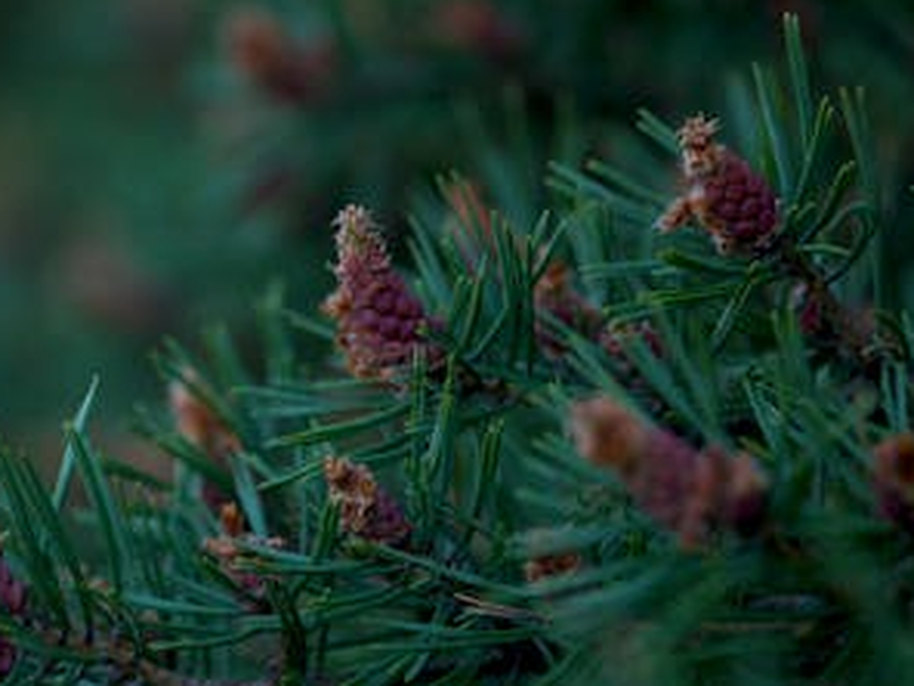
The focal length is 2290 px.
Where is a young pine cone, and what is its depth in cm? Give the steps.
Pixel: (375, 304)
Edges: (347, 208), (393, 378)
Size in the image = sqrt((393 - 347)^2 + (378 - 208)^2) = 176 px
Real size: about 2.9 cm
Distance from the camera = focal length * real size / size in the image = 2290 * 2.9 / 176 = 37.7 cm
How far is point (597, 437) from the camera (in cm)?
31.9
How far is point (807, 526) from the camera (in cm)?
32.9
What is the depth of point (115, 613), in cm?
37.3
